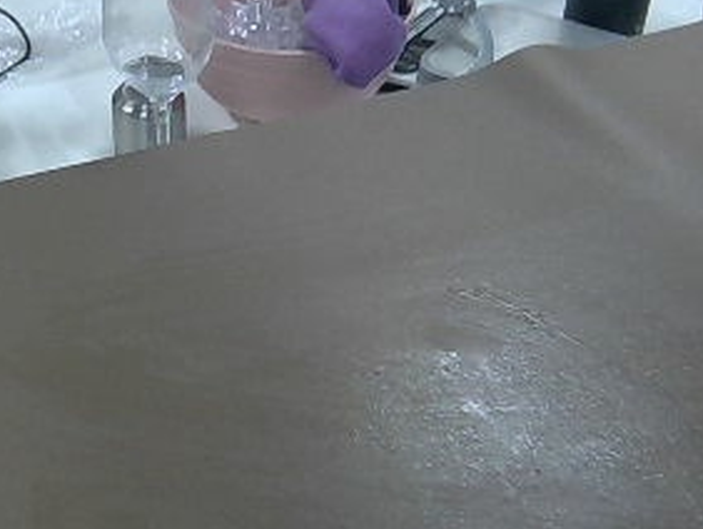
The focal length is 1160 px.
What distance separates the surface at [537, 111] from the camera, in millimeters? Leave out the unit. 771
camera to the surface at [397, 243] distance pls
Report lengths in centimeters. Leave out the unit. 65.5
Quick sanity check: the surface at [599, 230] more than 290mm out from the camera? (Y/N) Y
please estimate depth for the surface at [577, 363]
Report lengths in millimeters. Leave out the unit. 588
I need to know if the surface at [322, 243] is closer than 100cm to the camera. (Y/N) Y
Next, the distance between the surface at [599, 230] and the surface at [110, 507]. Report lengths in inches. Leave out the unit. 12.9
